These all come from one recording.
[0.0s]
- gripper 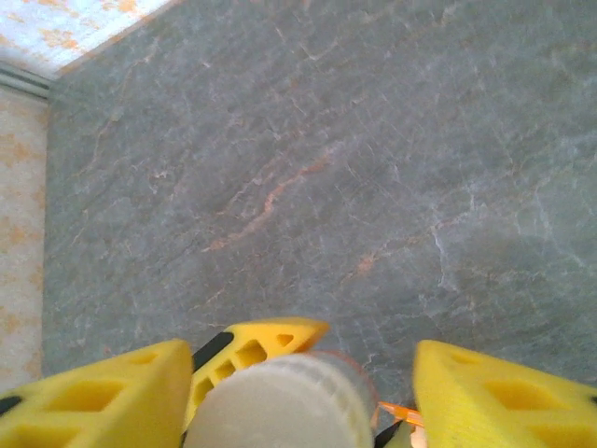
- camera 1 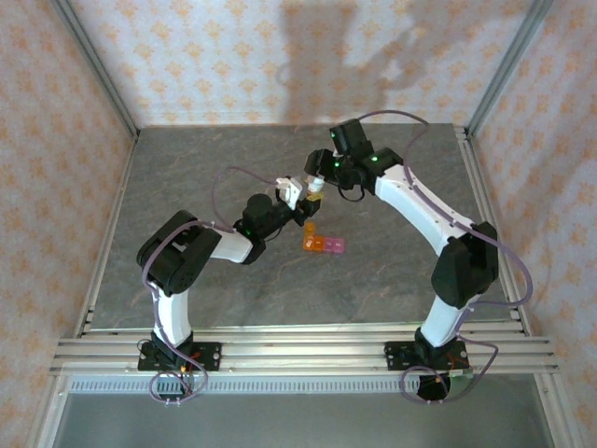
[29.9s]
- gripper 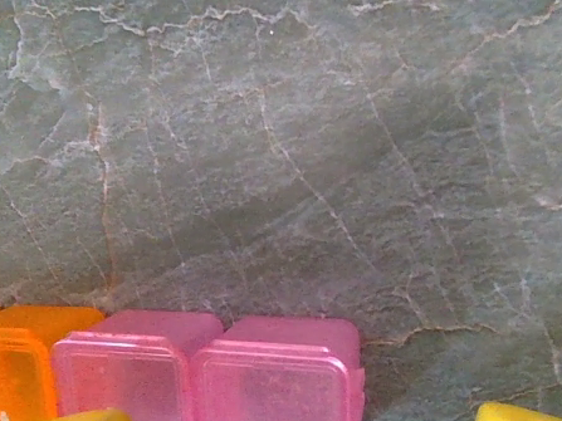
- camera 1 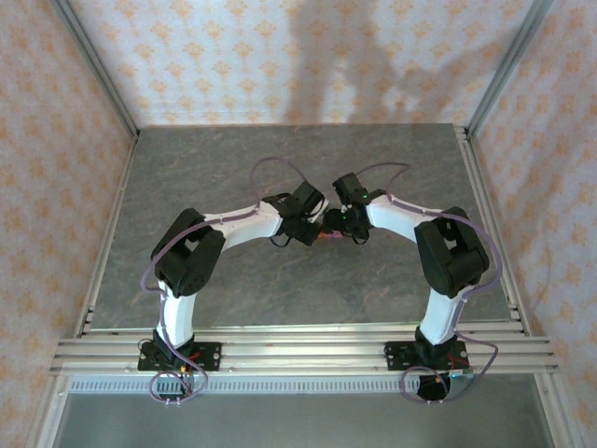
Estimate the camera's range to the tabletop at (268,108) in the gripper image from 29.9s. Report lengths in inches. ~3.9 inches.
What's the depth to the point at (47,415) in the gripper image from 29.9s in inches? ~3.8 inches.
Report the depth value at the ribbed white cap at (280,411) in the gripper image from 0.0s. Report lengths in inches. ~3.2 inches.
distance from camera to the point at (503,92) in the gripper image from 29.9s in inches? ~3.4 inches.
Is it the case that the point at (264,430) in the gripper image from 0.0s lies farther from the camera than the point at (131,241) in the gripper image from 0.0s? No.
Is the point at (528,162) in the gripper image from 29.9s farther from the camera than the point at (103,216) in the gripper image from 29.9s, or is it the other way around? The point at (103,216) in the gripper image from 29.9s.
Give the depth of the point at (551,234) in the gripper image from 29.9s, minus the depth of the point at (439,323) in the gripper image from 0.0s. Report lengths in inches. -7.1 inches.
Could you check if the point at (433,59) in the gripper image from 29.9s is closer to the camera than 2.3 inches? No.
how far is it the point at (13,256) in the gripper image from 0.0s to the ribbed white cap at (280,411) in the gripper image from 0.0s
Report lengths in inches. ~27.4 inches.
